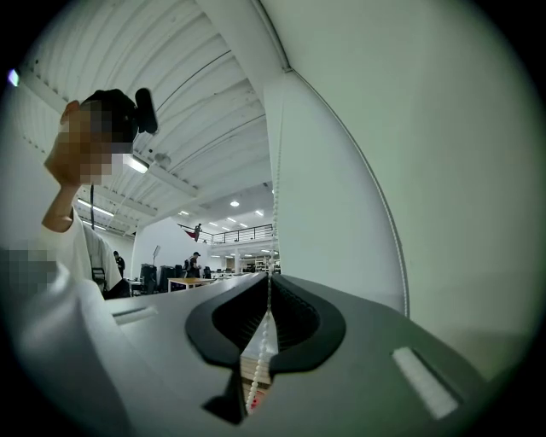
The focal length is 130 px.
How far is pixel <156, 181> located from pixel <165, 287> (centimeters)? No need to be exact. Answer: 323 cm.
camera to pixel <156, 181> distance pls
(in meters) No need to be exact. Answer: 1.78 m.
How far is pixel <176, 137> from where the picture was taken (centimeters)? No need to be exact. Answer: 119 cm.
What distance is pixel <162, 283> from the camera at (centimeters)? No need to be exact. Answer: 290 cm.
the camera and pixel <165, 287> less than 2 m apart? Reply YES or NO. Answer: NO.
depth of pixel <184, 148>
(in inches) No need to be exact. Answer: 53 in.
